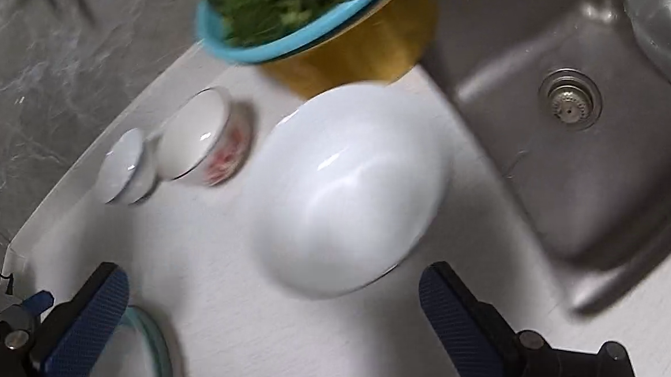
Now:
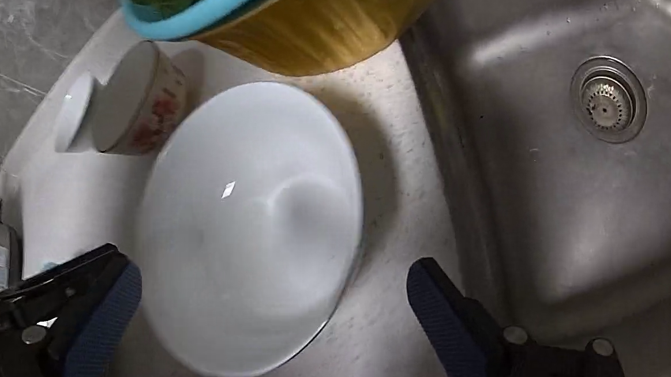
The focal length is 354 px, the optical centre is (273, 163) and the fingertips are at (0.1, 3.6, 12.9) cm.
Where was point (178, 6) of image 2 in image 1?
[272, 36]
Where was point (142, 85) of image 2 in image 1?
[219, 116]
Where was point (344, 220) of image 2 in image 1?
[424, 186]
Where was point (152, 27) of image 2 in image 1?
[247, 52]
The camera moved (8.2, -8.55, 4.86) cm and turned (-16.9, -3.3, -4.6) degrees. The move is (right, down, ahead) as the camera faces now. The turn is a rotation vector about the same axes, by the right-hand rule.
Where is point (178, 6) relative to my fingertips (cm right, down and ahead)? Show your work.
Same point in image 1: (272, 36)
Lens distortion: too large to triangulate
Depth ≈ 18.4 cm
Right of the camera ≈ -5.5 cm
Down from the camera ≈ -9.0 cm
From the fingertips = (right, down, depth) − fingertips = (-5.5, -9.0, 18.4) − (0.1, 3.6, 12.9) = (-5.6, -12.6, 5.5) cm
Would the fingertips close on that exact spot? no
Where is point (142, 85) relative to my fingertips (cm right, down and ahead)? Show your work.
Same point in image 1: (219, 116)
Lens distortion: too large to triangulate
Depth ≈ 27.8 cm
Right of the camera ≈ -11.1 cm
Down from the camera ≈ -6.6 cm
From the fingertips = (right, down, depth) − fingertips = (-11.1, -6.6, 27.8) − (0.1, 3.6, 12.9) = (-11.2, -10.2, 14.9) cm
Would the fingertips close on that exact spot? no
